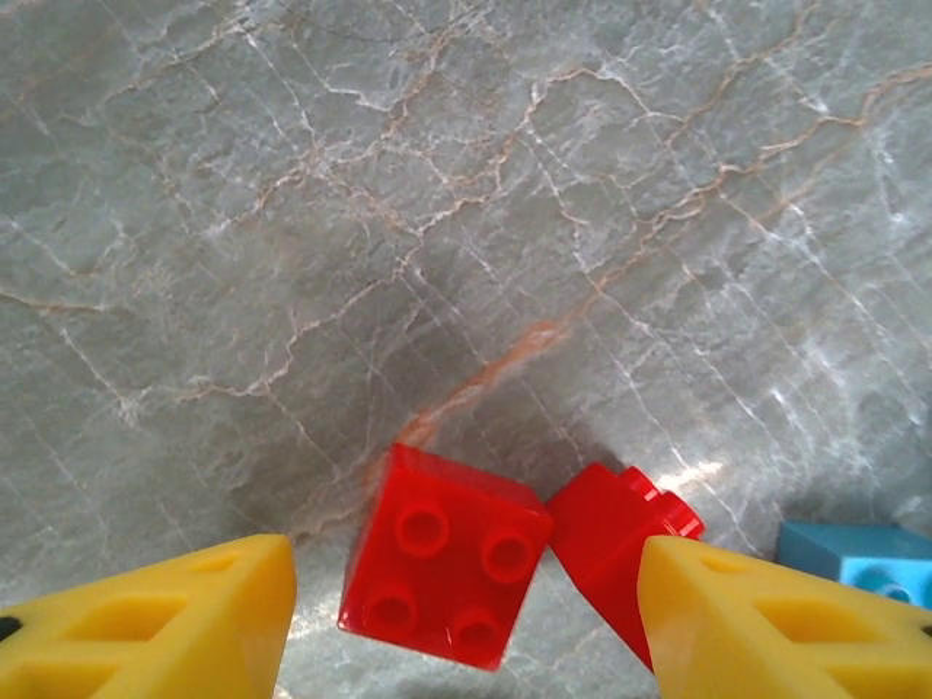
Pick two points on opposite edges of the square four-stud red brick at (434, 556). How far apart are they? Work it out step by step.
Actual span ~ 3.1 cm
Endpoints: (363, 533), (528, 587)
Apparent span = sqrt((528 - 363)**2 + (587 - 533)**2) = 174 px
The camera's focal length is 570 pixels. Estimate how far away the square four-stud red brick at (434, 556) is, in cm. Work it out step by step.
Depth = focal length * actual span / apparent span = 570 * 3.1 / 174 = 10.2 cm
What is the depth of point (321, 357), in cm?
11.6
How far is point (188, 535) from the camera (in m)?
0.116
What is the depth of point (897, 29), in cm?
12.5
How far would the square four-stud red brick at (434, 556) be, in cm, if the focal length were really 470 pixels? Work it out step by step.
Depth = focal length * actual span / apparent span = 470 * 3.1 / 174 = 8.4 cm
